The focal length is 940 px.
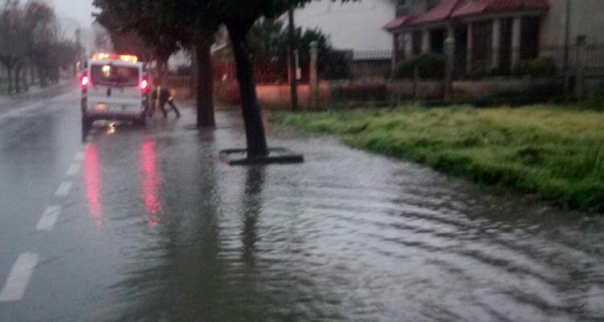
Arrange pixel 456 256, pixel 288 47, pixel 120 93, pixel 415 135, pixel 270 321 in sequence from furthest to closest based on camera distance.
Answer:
pixel 288 47, pixel 120 93, pixel 415 135, pixel 456 256, pixel 270 321

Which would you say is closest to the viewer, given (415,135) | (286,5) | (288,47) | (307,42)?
(286,5)

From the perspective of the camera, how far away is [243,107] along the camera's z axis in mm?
16094

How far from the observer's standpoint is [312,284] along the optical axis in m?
7.62

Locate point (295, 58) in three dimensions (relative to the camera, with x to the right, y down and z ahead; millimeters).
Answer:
(-197, -3180, 29062)

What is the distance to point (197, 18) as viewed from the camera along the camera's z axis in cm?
1494

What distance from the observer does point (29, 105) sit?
42.8 metres

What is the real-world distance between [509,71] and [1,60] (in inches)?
1849

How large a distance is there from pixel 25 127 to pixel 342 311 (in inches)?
829

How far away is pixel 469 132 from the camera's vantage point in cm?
1839

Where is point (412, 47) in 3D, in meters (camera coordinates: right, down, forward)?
(5.14, -5.27, 43.84)

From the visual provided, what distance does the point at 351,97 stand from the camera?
3059 centimetres

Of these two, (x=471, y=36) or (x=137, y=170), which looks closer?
(x=137, y=170)

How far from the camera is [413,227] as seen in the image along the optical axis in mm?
10055

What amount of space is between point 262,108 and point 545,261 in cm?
2563

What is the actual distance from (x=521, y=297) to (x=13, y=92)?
67.2 m

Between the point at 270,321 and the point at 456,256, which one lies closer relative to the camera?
the point at 270,321

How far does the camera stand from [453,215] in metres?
10.8

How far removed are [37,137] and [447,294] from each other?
1687 centimetres

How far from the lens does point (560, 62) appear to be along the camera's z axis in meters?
31.2

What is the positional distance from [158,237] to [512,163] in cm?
605

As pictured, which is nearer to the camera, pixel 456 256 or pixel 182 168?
pixel 456 256

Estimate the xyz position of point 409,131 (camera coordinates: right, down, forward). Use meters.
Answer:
(2.22, -0.60, 19.38)
